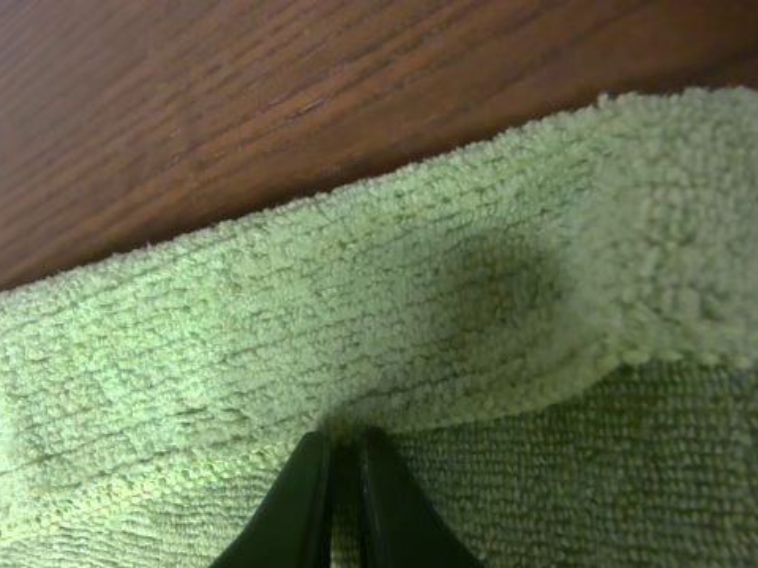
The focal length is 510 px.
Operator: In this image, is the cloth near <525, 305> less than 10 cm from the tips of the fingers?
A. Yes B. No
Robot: A. Yes
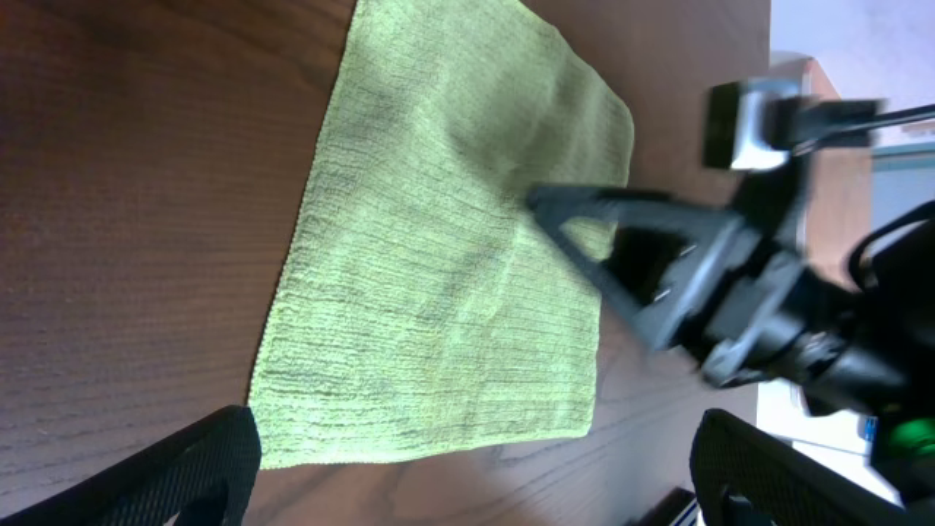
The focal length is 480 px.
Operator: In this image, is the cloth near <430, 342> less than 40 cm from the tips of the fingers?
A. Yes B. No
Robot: A. Yes
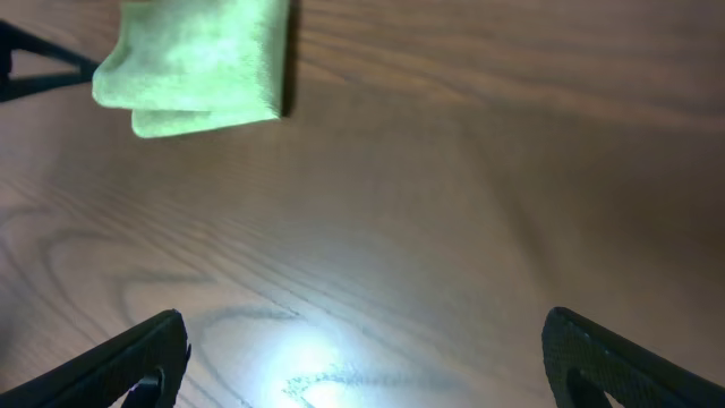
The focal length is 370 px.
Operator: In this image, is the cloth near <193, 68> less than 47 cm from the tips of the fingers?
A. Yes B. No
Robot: A. Yes
